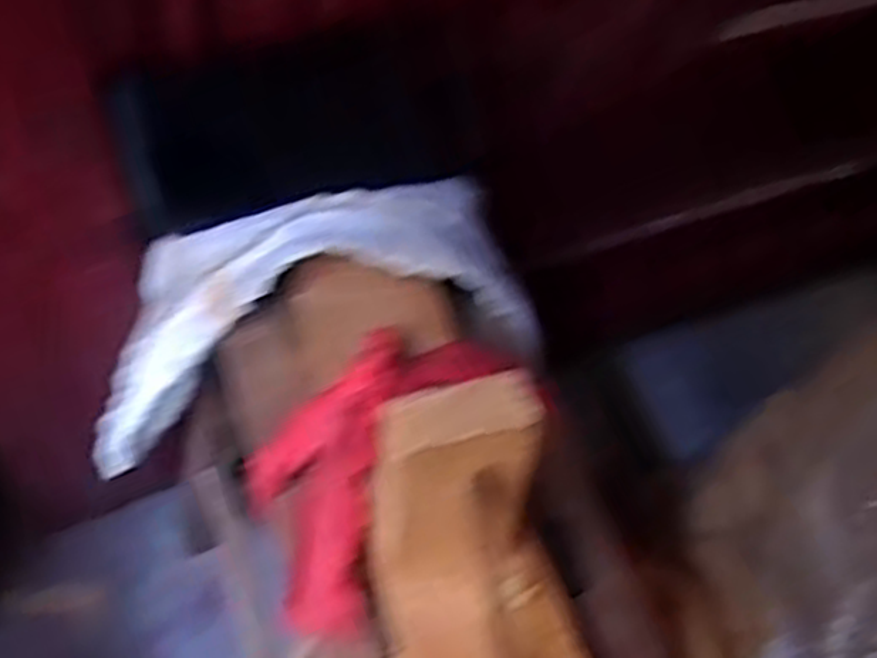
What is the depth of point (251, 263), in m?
0.448
